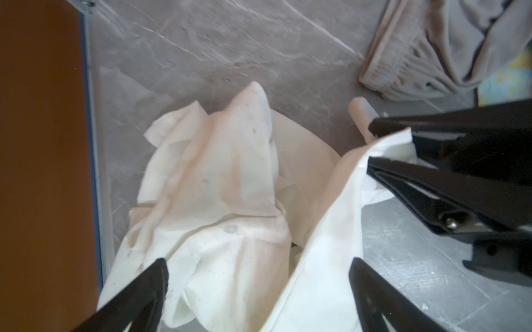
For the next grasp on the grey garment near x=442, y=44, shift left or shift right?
Right.

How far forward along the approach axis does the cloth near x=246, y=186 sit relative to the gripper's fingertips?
61 millimetres.

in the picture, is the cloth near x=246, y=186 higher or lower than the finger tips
Higher.

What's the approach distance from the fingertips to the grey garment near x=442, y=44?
175 millimetres.

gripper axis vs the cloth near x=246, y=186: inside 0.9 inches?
Yes.

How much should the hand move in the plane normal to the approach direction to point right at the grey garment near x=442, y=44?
205 millimetres to the right / 105 millimetres up.

